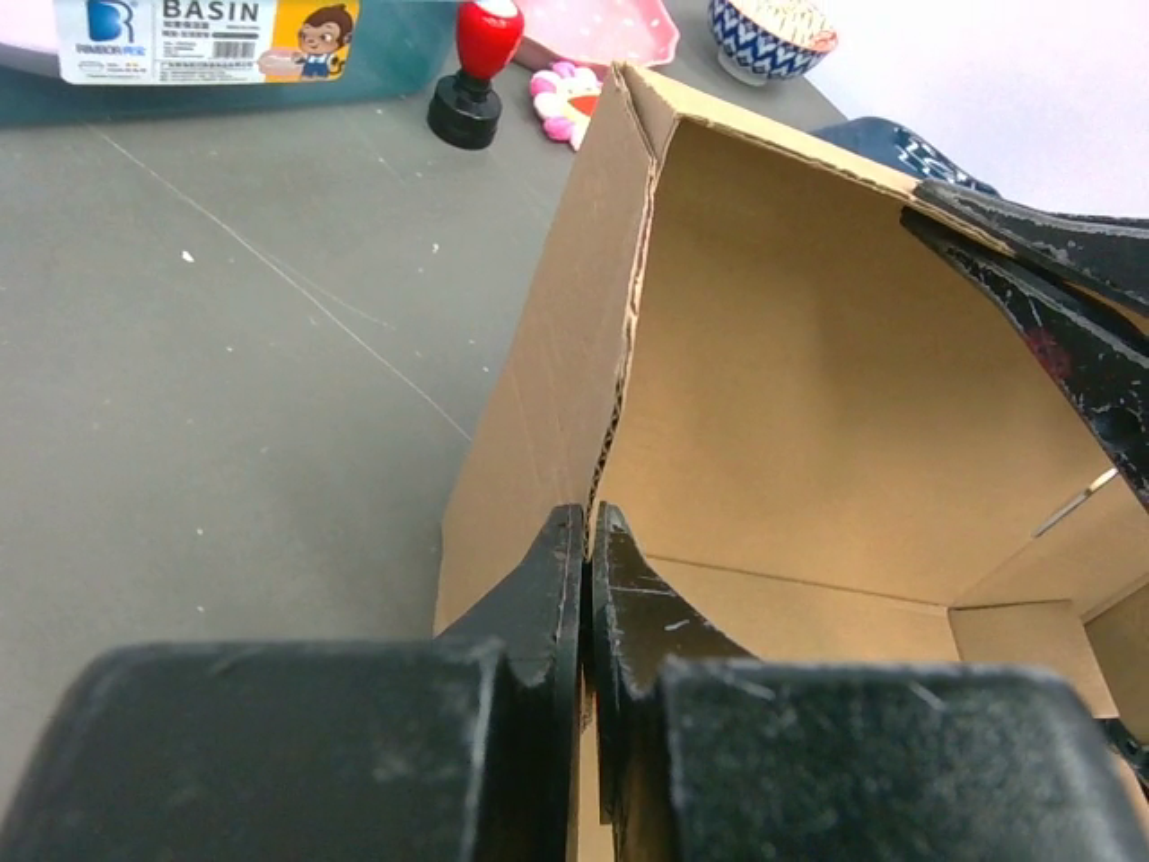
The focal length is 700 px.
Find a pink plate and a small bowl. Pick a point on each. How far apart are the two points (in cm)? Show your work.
Pink plate: pixel (593, 35), depth: about 52.3 cm
Small bowl: pixel (772, 40), depth: about 54.2 cm
Offset in the image plane: about 14.1 cm
Depth offset = 54.2 - 52.3 = 1.9 cm
Total distance = sqrt(offset in the image plane^2 + depth offset^2) = sqrt(14.1^2 + 1.9^2) = 14.2 cm
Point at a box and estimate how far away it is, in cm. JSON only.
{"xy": [828, 439], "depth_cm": 26.2}
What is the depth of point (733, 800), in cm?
3.0
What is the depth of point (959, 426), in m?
0.262
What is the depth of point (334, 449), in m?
0.277
